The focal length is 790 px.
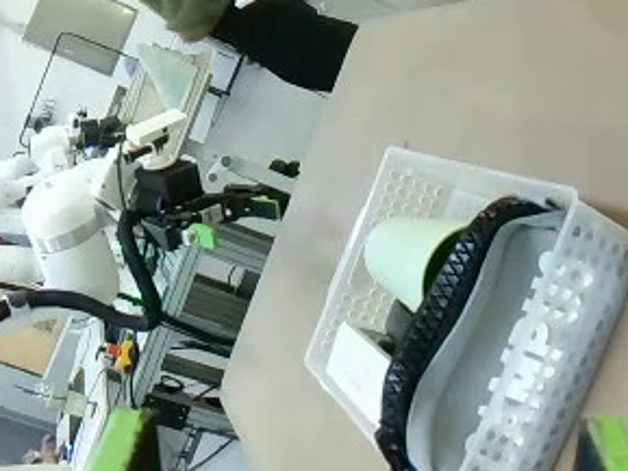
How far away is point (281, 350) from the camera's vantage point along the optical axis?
829 millimetres

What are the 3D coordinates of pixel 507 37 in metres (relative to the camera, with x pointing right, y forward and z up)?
(0.150, 0.589, 0.152)

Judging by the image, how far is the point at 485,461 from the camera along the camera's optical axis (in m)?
0.40

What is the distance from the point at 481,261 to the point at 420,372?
0.07m

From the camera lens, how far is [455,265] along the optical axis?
396 mm

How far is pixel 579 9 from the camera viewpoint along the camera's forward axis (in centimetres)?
50.7

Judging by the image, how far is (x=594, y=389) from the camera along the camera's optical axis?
16.18 inches

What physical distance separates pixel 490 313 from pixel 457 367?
34 millimetres

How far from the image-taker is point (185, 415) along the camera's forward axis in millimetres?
1739

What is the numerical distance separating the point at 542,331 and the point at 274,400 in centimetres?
46.1

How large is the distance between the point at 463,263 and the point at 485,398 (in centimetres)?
7.3

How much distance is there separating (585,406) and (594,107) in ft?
0.62

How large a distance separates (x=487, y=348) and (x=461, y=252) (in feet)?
0.18

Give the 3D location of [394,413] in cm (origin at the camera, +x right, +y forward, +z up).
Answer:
(4.1, 40.1, -9.2)

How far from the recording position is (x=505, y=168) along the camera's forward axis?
0.55 m

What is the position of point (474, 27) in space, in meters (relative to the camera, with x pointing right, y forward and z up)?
(0.136, 0.643, 0.175)

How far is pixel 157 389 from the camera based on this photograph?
5.794 feet

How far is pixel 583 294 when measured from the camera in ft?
1.30
